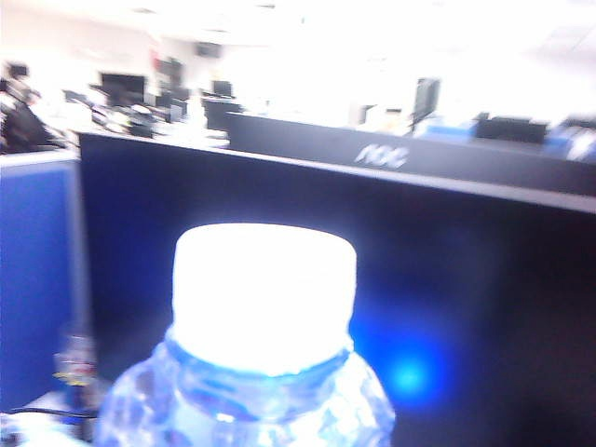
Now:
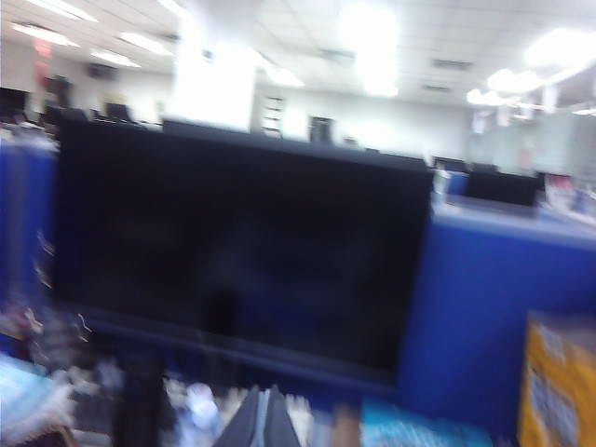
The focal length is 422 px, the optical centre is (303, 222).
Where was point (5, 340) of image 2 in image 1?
[70, 385]
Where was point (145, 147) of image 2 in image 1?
[188, 181]
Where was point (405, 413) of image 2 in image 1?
out of view
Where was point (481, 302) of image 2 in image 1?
out of view
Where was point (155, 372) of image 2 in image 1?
out of view
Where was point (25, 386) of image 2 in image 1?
out of view
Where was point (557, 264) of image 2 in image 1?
out of view
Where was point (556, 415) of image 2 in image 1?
out of view
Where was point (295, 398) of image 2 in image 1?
out of view
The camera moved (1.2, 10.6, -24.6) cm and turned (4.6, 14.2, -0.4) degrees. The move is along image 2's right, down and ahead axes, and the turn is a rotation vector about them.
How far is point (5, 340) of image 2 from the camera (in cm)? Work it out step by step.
Match in image 1: (70, 385)
Lens distortion: small
With the camera's turn undone = (70, 385) rotated by (-4.6, -14.2, 0.4) degrees = (-108, 462)
Disparity in y = 462 - 340 = 122 px
Pixels from centre = 462 - 222 = 240 px
Depth = (focal length × move down - pixels from centre × move ahead) / disparity = (422 × 10.6 - 240 × (-24.6)) / 122 = (4473.2 - (-5904)) / 122 = 10377.2 / 122 = 85.1 cm
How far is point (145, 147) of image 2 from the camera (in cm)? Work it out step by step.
Match in image 1: (188, 181)
Lens distortion: small
With the camera's turn undone = (188, 181) rotated by (-4.6, -14.2, 0.4) degrees = (66, 211)
Disparity in x = 66 - 145 = -79 px
Pixels from centre = 66 - 303 = -237 px
Depth = (focal length × move right - pixels from centre × move ahead) / disparity = (422 × 1.2 - (-237) × (-24.6)) / (-79) = (506.4 - 5830.2) / (-79) = -5323.8 / (-79) = 67.4 cm
